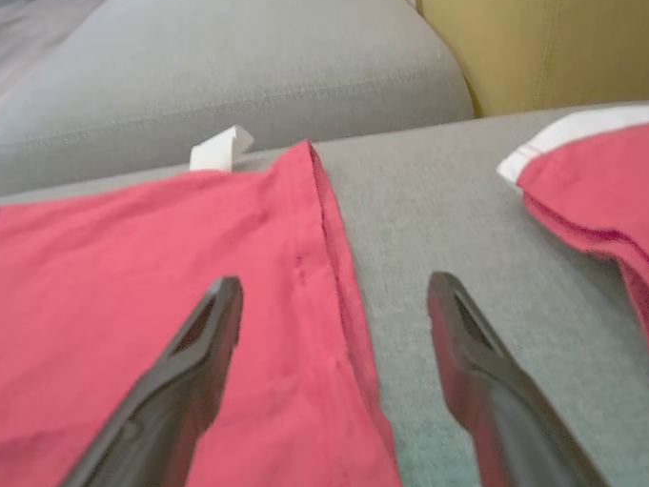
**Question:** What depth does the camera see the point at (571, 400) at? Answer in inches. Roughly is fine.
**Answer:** 6 in

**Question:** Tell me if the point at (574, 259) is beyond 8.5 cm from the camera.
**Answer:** yep

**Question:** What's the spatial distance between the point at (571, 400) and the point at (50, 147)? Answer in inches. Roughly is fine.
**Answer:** 20 in

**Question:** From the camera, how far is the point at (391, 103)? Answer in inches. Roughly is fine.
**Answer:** 19 in

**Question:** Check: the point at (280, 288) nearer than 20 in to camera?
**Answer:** yep

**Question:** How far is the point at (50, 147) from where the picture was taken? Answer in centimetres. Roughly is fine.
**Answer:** 48 cm

